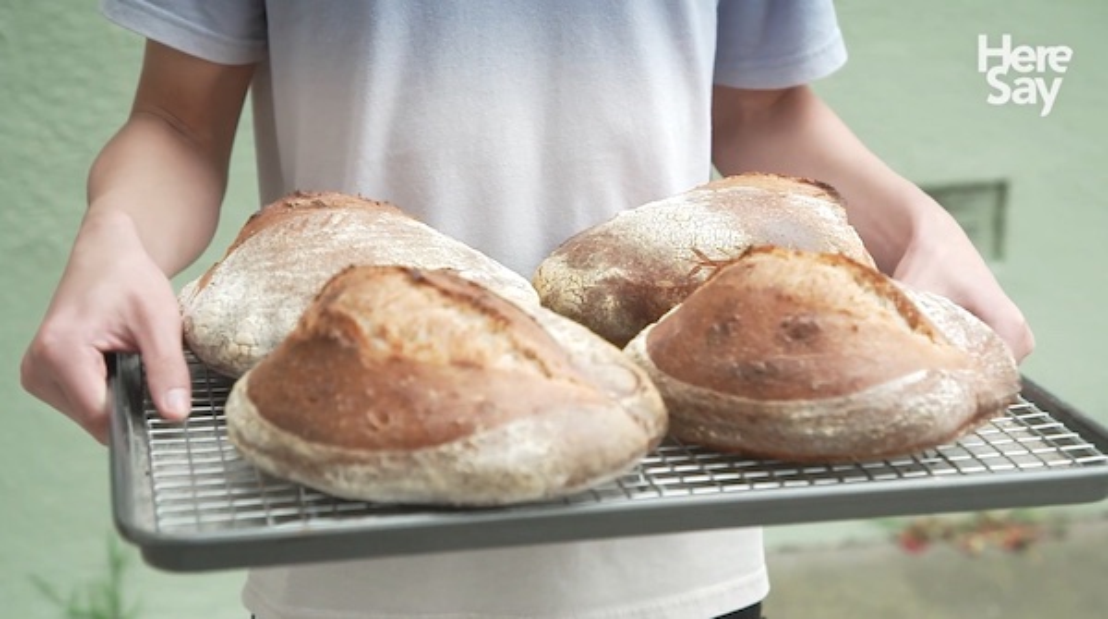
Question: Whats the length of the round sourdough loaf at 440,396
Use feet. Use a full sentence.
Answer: The longest measurement of the round sourdough loaf at 440,396 is around 0.8 feet.

